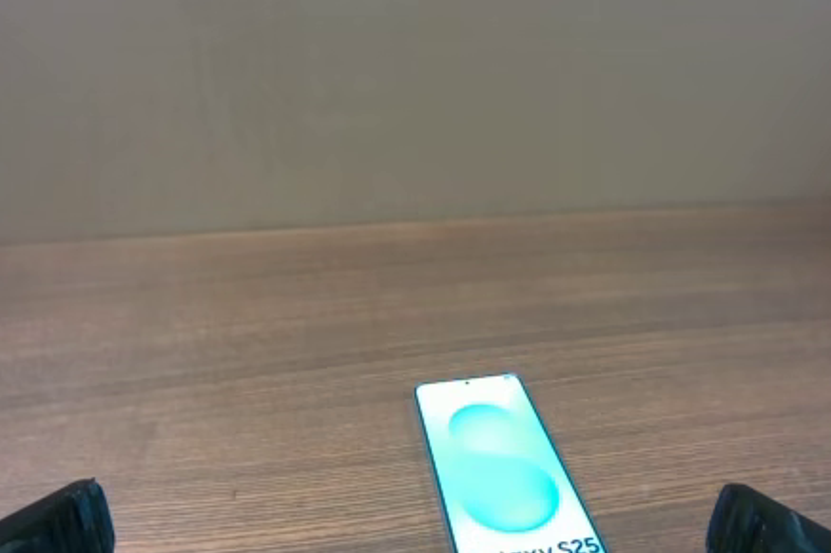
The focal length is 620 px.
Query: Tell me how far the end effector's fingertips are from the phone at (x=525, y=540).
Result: 217 millimetres in a straight line.
